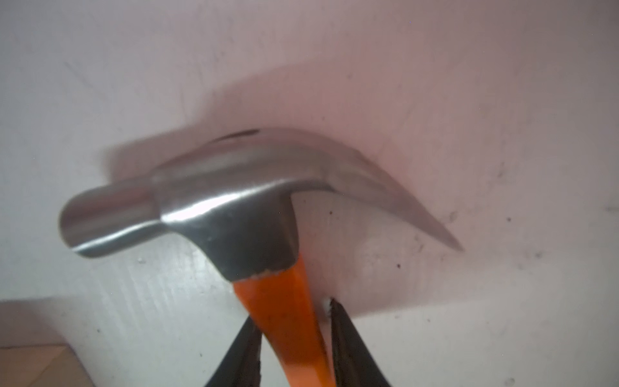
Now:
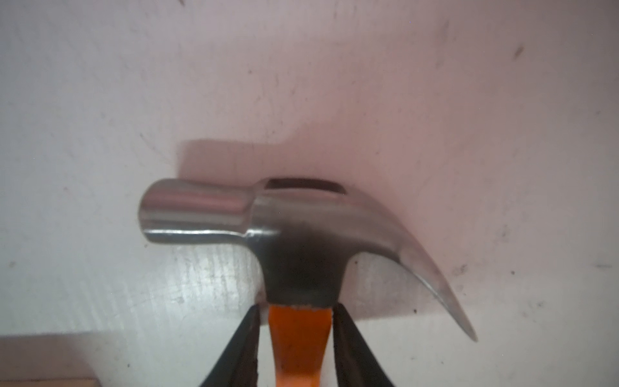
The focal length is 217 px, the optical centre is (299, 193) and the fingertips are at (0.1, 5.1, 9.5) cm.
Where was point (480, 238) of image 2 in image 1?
[473, 180]
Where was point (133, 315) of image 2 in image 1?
[95, 279]
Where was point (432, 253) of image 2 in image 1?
[419, 198]
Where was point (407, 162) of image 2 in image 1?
[385, 90]
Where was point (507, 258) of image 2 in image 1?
[504, 202]
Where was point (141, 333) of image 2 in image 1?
[106, 297]
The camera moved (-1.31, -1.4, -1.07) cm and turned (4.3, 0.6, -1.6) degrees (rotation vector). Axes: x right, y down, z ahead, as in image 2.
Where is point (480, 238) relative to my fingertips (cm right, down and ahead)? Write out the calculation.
Match in image 1: (473, 180)
Lens distortion: small, but non-square pixels can throw off triangulation
Depth ≈ 8.8 cm
Right of the camera = (x - centre x) * depth / focal length = (480 - 299) * 8.8 / 217 = 7.3 cm
Down from the camera = (y - centre y) * depth / focal length = (238 - 193) * 8.8 / 217 = 1.8 cm
Offset = (right, down, depth) - fingertips = (7.3, 1.8, 8.8) - (0.1, 5.1, 9.5) = (7.2, -3.3, -0.7) cm
Between the fingers? no
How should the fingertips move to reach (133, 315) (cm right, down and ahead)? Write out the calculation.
Match in image 1: (95, 279)
Lens distortion: small
Corrected for the turn = (95, 279) rotated by (-4.3, -0.6, 1.6) degrees = (81, 293)
Shift in x = 81 - 133 = -52 px
Pixels from centre = 81 - 299 = -218 px
Depth = (focal length * move right - pixels from centre * move ahead) / shift = (217 * (-1.31) - (-218) * (-1.07)) / (-52) = (-284.27 - 233.26) / (-52) = -517.53 / (-52) = 10.0 cm
Right of the camera ≈ -7.6 cm
Down from the camera ≈ 5.2 cm
Offset = (right, down, depth) - fingertips = (-7.6, 5.2, 10.0) - (0.1, 5.1, 9.5) = (-7.7, 0.1, 0.5) cm
Between the fingers? no
